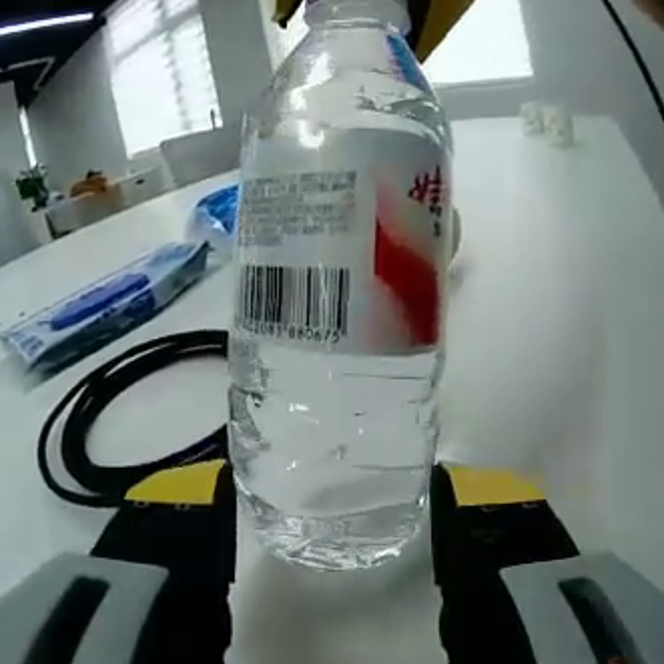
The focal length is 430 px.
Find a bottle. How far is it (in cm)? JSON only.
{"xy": [344, 163], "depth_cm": 8.8}
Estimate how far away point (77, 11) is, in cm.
306.8
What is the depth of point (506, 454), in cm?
14.0
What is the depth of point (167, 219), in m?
0.726
